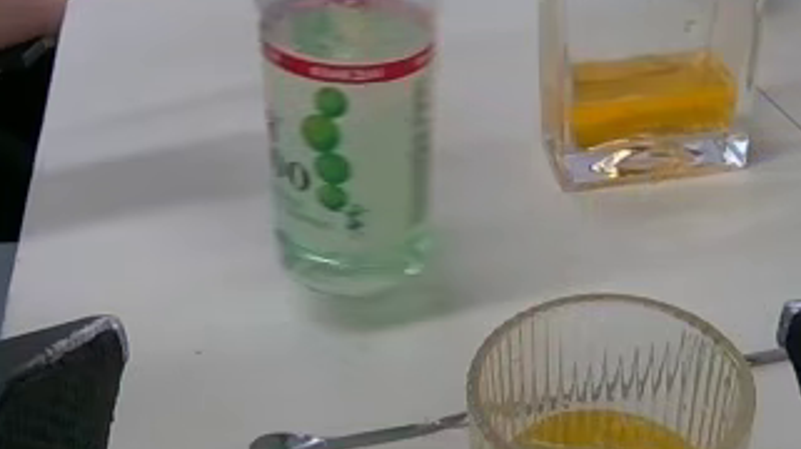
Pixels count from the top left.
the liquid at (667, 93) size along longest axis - 7.4 cm
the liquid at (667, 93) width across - 3.5 cm
